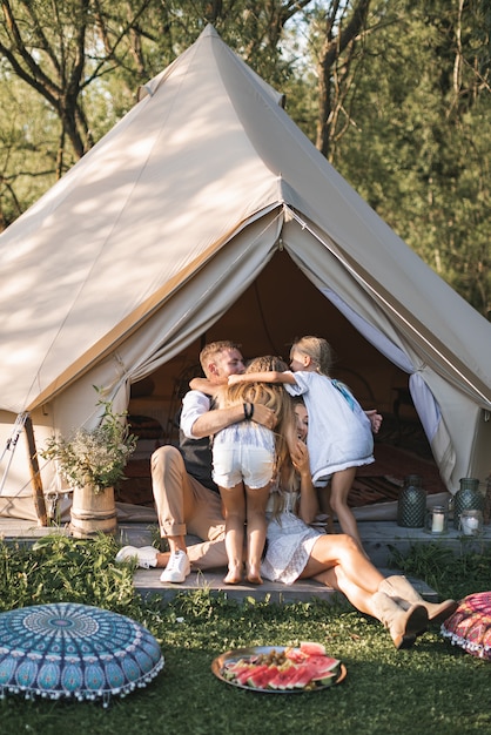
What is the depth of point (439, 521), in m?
4.465
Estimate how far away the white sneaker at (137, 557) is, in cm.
395.9
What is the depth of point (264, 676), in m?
3.007
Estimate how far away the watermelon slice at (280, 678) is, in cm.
300.0
